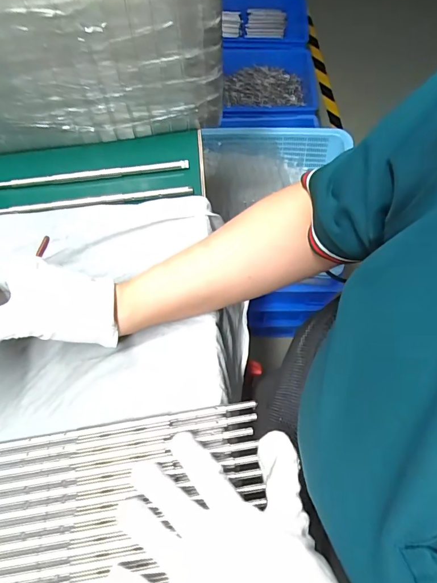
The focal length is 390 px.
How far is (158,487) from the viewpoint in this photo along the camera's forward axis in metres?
0.271

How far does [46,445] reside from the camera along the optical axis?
0.297m

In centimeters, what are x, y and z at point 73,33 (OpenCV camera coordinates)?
(-12.2, -21.5, 32.9)

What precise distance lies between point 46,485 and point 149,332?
14.0cm

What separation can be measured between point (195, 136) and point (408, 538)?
0.406m

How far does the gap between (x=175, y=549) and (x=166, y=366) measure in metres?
0.132

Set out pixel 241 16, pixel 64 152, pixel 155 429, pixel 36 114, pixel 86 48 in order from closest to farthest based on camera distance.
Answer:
pixel 155 429
pixel 86 48
pixel 36 114
pixel 64 152
pixel 241 16

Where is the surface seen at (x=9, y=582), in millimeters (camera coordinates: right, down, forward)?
(-145, 202, 259)

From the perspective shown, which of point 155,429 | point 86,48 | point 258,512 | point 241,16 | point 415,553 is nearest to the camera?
point 415,553

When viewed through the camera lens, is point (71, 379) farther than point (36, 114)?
No

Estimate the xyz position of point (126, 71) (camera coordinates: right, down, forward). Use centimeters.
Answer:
(-8.5, -20.3, 36.4)

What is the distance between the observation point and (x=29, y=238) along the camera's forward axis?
38.1 centimetres

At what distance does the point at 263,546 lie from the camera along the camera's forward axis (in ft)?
0.762

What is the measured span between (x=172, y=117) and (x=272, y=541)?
395 millimetres

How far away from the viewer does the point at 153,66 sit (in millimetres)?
365

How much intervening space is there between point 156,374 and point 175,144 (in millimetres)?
266

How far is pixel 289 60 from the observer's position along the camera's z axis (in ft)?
4.344

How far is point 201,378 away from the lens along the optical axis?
32.5 cm

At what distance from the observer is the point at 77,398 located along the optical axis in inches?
12.35

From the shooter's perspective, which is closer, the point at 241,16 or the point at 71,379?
the point at 71,379

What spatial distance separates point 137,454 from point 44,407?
0.089m

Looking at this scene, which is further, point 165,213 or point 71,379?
point 165,213

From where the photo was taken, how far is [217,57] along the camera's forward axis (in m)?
0.377
